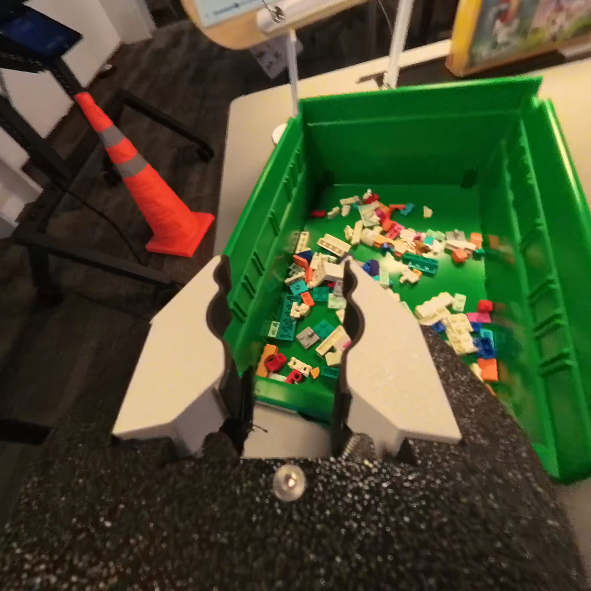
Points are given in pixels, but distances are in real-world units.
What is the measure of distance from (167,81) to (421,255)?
353.2 centimetres

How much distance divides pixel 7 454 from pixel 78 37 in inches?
62.70

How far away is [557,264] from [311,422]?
0.195m

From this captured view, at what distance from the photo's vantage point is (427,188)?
327 millimetres

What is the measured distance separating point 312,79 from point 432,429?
64.2 centimetres

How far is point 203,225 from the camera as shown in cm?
144.9

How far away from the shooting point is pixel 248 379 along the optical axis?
8.50 inches

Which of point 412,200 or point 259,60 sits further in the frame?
point 259,60

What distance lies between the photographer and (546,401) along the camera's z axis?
0.527 feet

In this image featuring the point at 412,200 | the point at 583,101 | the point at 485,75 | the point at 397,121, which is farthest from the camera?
the point at 485,75

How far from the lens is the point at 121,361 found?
0.250 ft

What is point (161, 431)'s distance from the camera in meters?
0.061

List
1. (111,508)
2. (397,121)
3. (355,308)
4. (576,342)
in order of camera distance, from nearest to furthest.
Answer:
(111,508), (355,308), (576,342), (397,121)

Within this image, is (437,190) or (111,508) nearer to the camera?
(111,508)

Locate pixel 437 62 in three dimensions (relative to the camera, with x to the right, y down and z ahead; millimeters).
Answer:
(238, -394, 469)

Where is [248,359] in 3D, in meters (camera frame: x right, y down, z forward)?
(-0.040, 0.054, 0.232)

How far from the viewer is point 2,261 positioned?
5.516ft

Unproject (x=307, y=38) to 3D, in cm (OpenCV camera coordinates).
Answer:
(9.4, -227.1, 240.0)

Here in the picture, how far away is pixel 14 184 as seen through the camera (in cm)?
190.0

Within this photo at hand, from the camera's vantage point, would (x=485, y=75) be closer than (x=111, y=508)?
No

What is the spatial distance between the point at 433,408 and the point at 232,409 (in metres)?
0.051

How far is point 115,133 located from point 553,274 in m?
1.355

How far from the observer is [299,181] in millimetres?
298
